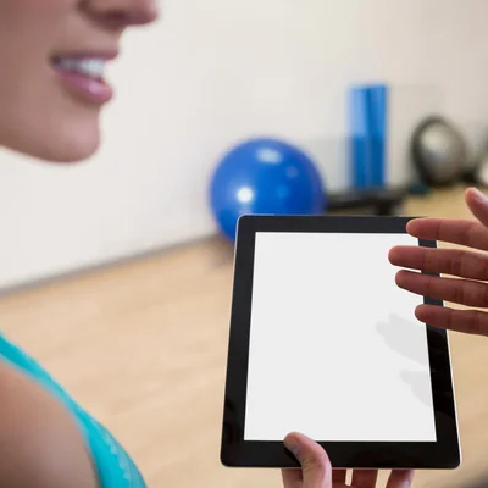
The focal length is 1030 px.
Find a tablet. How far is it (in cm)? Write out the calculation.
Location: (333, 349)
Edge pixels: (272, 217), (387, 466)
Apparent size = √((387 − 272)² + (466 − 217)²) = 274 px
Physical size ≈ 23.6 cm
Depth = focal length × physical size / apparent size = 1030 × 23.6 / 274 = 88.7 cm
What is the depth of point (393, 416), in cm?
86.0
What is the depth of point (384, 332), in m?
0.909
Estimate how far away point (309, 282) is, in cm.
92.0
